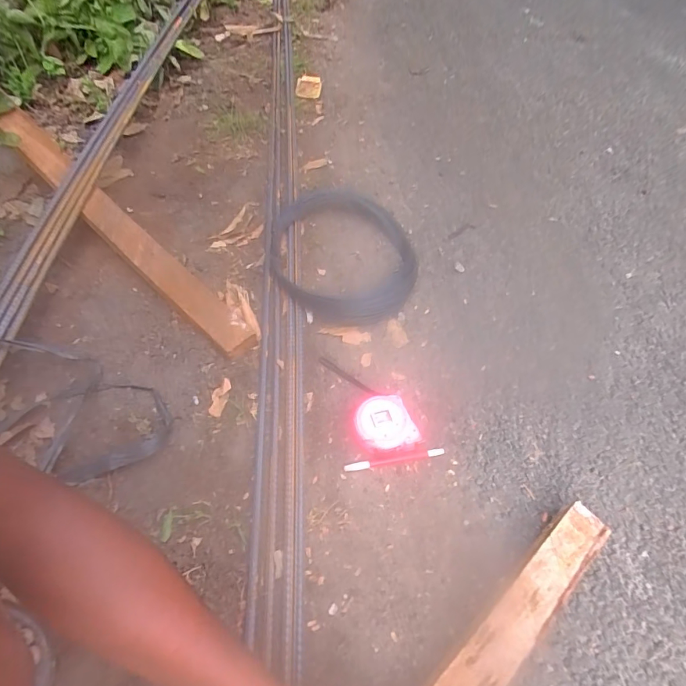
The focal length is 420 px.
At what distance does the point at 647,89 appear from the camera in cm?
121.9

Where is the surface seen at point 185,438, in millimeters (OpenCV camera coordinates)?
(-230, 139, 608)

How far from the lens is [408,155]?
1.020m

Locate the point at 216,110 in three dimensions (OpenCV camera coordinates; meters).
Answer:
(-0.313, -0.573, 1.061)

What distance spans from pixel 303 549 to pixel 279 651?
0.110m

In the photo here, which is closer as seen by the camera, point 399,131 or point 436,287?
point 436,287

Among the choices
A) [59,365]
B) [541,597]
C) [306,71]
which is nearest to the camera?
[541,597]

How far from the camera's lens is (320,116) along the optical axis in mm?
1104

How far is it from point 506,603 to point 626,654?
6.40 inches

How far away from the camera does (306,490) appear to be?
0.581 metres

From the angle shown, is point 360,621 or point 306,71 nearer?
point 360,621

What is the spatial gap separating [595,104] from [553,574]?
1.204 meters

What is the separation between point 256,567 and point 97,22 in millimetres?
1265

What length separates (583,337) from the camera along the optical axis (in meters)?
0.748

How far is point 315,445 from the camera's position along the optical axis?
0.624 metres

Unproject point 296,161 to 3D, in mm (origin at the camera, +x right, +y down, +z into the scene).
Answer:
(-110, -418, 995)

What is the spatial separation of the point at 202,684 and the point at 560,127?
130.6 centimetres

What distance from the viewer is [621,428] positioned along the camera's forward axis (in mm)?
651

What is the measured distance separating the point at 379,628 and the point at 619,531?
0.345 m

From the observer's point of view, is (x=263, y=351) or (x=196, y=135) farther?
(x=196, y=135)

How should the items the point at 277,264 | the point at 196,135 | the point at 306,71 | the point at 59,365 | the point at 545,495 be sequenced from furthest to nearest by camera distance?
the point at 306,71
the point at 196,135
the point at 277,264
the point at 59,365
the point at 545,495

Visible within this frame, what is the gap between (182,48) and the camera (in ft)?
3.633

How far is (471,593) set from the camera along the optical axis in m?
0.521
